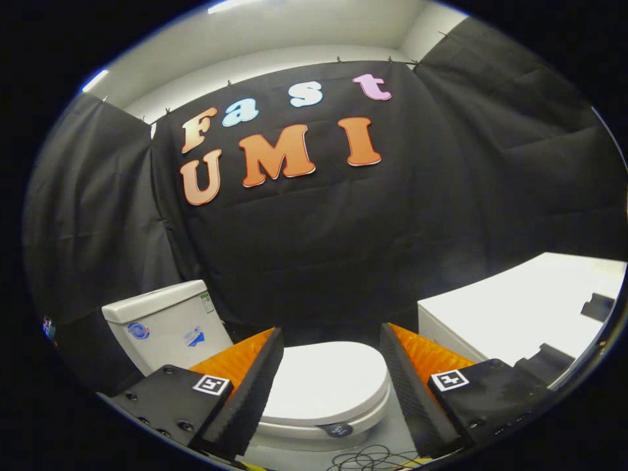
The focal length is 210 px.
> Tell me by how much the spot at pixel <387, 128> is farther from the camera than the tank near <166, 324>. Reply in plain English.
by 25.4 inches
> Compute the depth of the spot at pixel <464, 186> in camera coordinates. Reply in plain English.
Looks like 39.1 inches.
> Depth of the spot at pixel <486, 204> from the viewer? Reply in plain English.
Depth: 36.6 inches.
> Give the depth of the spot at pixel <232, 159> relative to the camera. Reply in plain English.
The depth is 48.6 inches.
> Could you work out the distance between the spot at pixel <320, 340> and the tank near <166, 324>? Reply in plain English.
Close to 43.8 inches.
